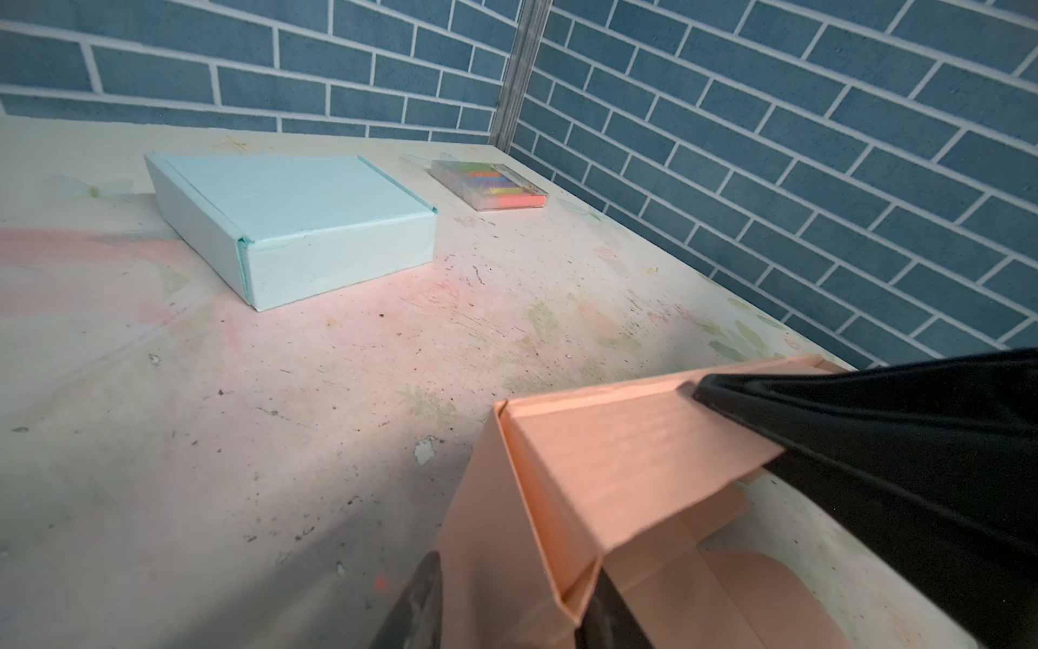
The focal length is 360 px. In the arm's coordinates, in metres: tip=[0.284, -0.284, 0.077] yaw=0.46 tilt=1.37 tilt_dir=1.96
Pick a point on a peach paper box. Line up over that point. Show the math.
Peach paper box: pixel (618, 467)
Where the gripper would land: (501, 565)
Offset right in the image ≈ 0.017 m
Offset up in the image ≈ 0.009 m
Image right, in the arm's axes = (cos(yaw), sin(yaw)) = (cos(0.46), sin(0.46)) = (0.896, 0.444)
Image up, in the arm's axes = (-sin(yaw), cos(yaw)) = (-0.444, 0.896)
Move = offset right · image right + offset up · image up = 0.017 · (0.896, 0.444) + 0.009 · (-0.444, 0.896) = (0.011, 0.016) m
New position = tip + move = (0.284, -0.284) + (0.011, 0.016) = (0.295, -0.268) m
Distance to move = √(0.011² + 0.016²) = 0.019 m
Already lined up (within 0.02 m)? 0.019 < 0.02, so yes
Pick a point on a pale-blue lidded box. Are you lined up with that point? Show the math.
Pale-blue lidded box: pixel (292, 214)
Where the gripper would land: (501, 565)
Offset right in the image ≈ -0.131 m
Offset up in the image ≈ 0.193 m
Image right, in the arm's axes = (cos(yaw), sin(yaw)) = (cos(0.46), sin(0.46)) = (0.896, 0.444)
Image up, in the arm's axes = (-sin(yaw), cos(yaw)) = (-0.444, 0.896)
Move = offset right · image right + offset up · image up = -0.131 · (0.896, 0.444) + 0.193 · (-0.444, 0.896) = (-0.203, 0.115) m
New position = tip + move = (0.284, -0.284) + (-0.203, 0.115) = (0.081, -0.169) m
Distance to move = √((-0.203)² + 0.115²) = 0.233 m
Lined up (within 0.02 m)? 0.233 ≥ 0.02, so no
